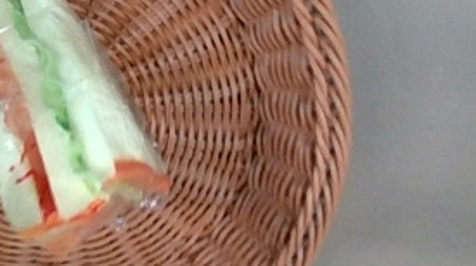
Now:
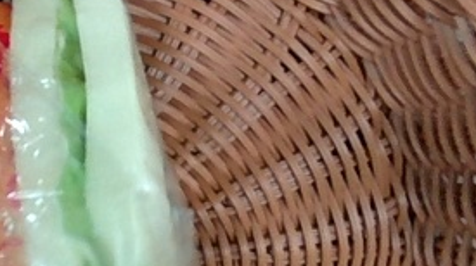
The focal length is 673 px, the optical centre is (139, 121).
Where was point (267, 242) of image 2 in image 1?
[158, 62]
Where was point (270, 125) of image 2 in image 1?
out of view
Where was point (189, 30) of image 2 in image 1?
out of view
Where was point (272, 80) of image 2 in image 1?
out of view
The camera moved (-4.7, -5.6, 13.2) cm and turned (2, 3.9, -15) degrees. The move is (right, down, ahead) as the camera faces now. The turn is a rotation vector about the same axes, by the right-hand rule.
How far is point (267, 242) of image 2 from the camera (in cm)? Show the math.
In image 1: (158, 62)
Lens distortion: small
Without the rotation = (158, 62) rotated by (-2, -3.9, 15) degrees = (124, 86)
Disparity in y = 86 - 242 = -156 px
Pixels from centre = 86 - 121 = -35 px
Depth = (focal length × move down - pixels from centre × move ahead) / disparity = (673 × (-5.6) - (-35) × 13.2) / (-156) = (-3768.8 - (-462)) / (-156) = -3306.8 / (-156) = 21.2 cm
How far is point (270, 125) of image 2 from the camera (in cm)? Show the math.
In image 1: out of view, so can't triangulate
Depth ≈ 19.9 cm
